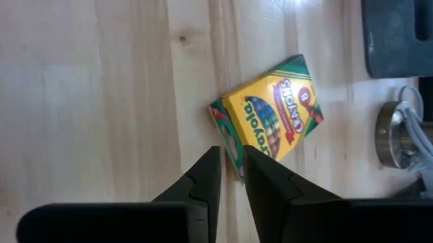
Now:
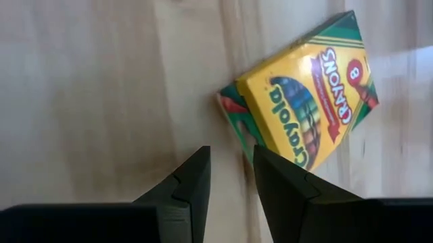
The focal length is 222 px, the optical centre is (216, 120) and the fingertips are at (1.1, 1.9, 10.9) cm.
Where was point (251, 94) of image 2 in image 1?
[231, 107]
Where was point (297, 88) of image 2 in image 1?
[263, 105]
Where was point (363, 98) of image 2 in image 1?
[311, 115]
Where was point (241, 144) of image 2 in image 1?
[224, 142]
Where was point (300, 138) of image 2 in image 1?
[265, 140]
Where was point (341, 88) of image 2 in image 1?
[294, 107]
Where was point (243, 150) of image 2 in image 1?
[225, 147]
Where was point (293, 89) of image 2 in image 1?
[260, 105]
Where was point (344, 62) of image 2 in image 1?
[296, 89]
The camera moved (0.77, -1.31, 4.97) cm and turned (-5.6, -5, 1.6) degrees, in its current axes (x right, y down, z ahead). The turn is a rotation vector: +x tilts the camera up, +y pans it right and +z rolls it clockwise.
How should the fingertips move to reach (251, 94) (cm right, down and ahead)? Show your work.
Same point in image 1: (231, 107)
Lens distortion: small
Corrected for the turn = (231, 107) rotated by (5.6, 5, -1.6) degrees = (250, 84)
Disparity in y = 84 − 94 = -10 px
Pixels from centre = 84 − 120 = -36 px
Depth = (focal length × move down − pixels from centre × move ahead) ÷ disparity = (222 × (-1.31) − (-36) × 4.97) ÷ (-10) = (-290.82 − (-178.92)) ÷ (-10) = -111.9 ÷ (-10) = 11.2 cm
Right of the camera = (x − centre x) × depth ÷ focal length = (251 − 216) × 11.2 ÷ 222 = 1.8 cm
Down from the camera = (y − centre y) × depth ÷ focal length = (94 − 120) × 11.2 ÷ 222 = -1.3 cm
Offset = (right, down, depth) − fingertips = (1.8, -1.3, 11.2) − (1.1, 1.9, 10.9) = (0.7, -3.2, 0.3) cm
If I closed now, would that point be between the fingertips? no
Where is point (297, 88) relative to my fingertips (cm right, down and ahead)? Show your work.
Same point in image 1: (263, 105)
Lens distortion: small
Corrected for the turn = (263, 105) rotated by (5.6, 5, -1.6) degrees = (284, 81)
Disparity in x = 284 − 297 = -13 px
Pixels from centre = 284 − 216 = 68 px
Depth = (focal length × move right − pixels from centre × move ahead) ÷ disparity = (222 × 0.77 − 68 × 4.97) ÷ (-13) = (170.94 − 337.96) ÷ (-13) = -167.02 ÷ (-13) = 12.8 cm
Right of the camera = (x − centre x) × depth ÷ focal length = (297 − 216) × 12.8 ÷ 222 = 4.7 cm
Down from the camera = (y − centre y) × depth ÷ focal length = (88 − 120) × 12.8 ÷ 222 = -1.8 cm
Offset = (right, down, depth) − fingertips = (4.7, -1.8, 12.8) − (1.1, 1.9, 10.9) = (3.6, -3.7, 1.9) cm
If I closed now, would that point be between the fingertips? no
